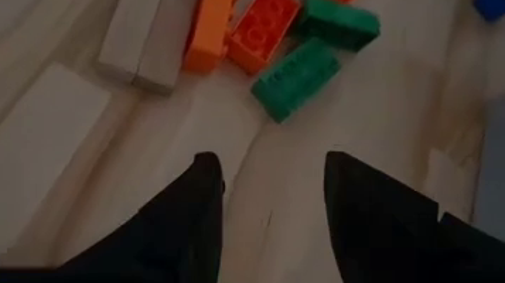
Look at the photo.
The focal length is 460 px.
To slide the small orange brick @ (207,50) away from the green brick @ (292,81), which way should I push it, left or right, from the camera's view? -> Left
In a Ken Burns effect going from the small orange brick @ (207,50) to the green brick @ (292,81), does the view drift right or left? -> Right
